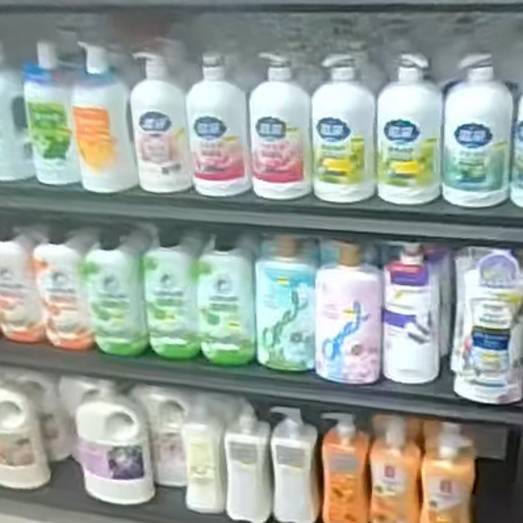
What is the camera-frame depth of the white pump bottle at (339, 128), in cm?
120.7
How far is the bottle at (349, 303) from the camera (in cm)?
135.8
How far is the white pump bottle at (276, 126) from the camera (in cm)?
122.4
